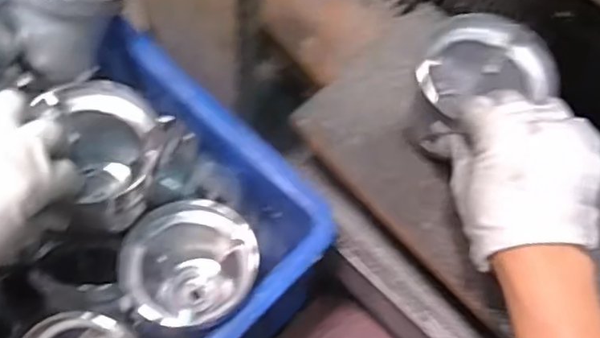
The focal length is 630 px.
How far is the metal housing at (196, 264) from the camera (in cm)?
48.3
